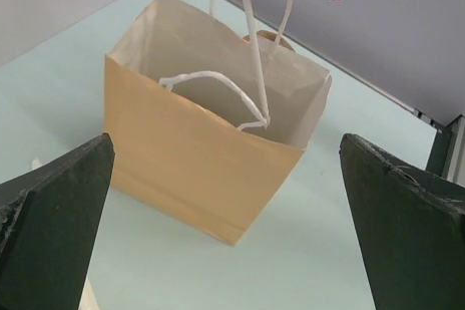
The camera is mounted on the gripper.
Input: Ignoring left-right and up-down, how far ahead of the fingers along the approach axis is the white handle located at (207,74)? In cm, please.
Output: Close to 24.7 centimeters.
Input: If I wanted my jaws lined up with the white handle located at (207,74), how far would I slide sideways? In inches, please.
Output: About 1.0 inches to the left, I think.
